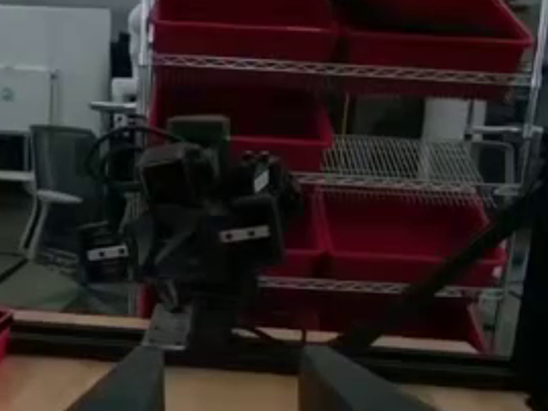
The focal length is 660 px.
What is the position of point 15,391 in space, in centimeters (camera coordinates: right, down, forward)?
(-26.1, 18.7, 62.3)

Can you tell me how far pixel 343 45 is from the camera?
2.013 meters

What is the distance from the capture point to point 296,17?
2.116 m

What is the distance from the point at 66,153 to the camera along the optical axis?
3.500 meters

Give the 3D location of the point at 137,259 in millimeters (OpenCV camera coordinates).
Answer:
(-121, 48, 570)

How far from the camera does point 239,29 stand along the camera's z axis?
6.280 feet

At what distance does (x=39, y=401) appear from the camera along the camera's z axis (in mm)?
602

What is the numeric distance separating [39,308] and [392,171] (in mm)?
1986

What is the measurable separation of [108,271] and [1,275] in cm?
354.2

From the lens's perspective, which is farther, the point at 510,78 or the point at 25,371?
the point at 510,78

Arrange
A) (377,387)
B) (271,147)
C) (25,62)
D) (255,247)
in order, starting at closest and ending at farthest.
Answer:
(377,387), (255,247), (271,147), (25,62)

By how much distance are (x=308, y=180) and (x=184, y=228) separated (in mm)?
1525

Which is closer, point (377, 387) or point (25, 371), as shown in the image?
point (377, 387)

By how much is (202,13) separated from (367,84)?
0.552 metres

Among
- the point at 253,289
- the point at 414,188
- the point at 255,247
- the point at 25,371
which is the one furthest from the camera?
the point at 414,188

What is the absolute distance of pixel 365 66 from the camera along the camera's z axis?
6.639ft

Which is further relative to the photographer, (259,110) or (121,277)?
(259,110)

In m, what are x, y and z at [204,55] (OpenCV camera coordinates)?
(-0.207, -0.430, 1.939)

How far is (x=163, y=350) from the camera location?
74.1cm

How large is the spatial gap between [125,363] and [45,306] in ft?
11.442

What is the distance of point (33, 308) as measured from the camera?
10.495 ft

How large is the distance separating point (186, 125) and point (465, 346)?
519 mm

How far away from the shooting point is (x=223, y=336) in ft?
2.469
